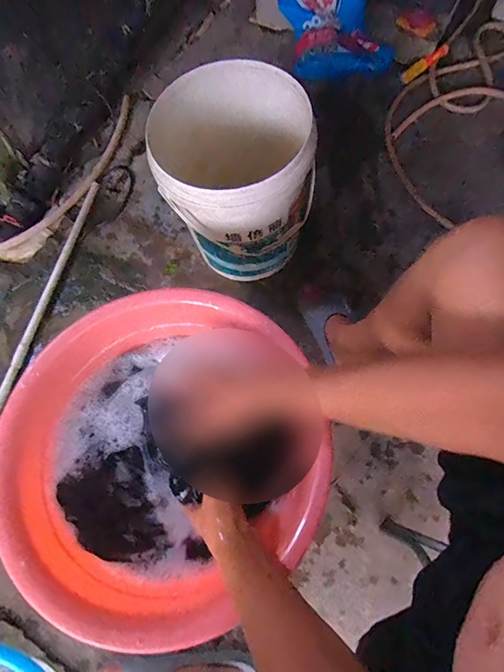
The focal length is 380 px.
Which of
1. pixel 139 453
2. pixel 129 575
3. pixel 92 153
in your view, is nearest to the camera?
pixel 129 575

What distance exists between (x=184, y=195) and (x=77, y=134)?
0.66 metres

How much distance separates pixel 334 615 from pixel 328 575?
62 mm

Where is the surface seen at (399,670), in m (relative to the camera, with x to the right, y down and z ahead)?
(0.156, 0.353, 0.403)

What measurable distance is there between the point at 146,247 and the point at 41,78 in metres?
0.50

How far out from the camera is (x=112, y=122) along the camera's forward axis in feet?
3.72

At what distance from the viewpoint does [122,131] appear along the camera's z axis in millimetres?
1145

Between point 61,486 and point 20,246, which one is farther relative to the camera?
point 20,246

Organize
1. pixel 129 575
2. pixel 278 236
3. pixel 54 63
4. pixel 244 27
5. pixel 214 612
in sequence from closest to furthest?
pixel 214 612
pixel 129 575
pixel 278 236
pixel 54 63
pixel 244 27

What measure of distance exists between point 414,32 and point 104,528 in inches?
56.46

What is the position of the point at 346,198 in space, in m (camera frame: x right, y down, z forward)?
(0.265, -0.387, 1.070)

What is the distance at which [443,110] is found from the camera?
1.12 metres

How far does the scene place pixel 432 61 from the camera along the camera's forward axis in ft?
3.69

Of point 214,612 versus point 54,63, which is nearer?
point 214,612

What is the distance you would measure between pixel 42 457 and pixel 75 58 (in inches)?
41.04

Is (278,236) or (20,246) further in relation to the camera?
(20,246)

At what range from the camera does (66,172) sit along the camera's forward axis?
3.538ft

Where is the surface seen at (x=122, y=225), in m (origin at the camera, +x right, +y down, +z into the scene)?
(-0.356, -0.304, 1.049)

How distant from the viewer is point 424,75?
1135 millimetres

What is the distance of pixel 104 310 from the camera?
60.6 cm

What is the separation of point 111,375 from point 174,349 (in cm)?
11.2

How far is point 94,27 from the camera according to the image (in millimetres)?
1029

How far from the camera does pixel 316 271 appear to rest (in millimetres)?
946
